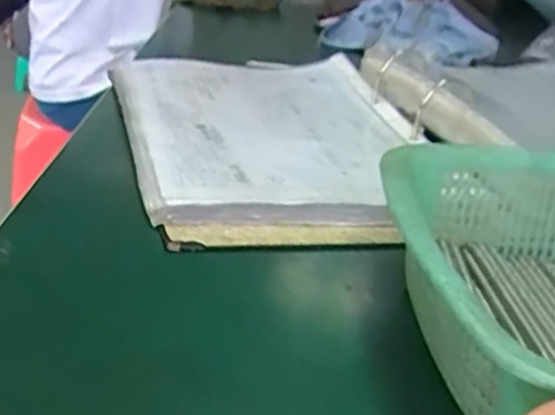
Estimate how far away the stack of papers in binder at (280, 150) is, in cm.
57.1
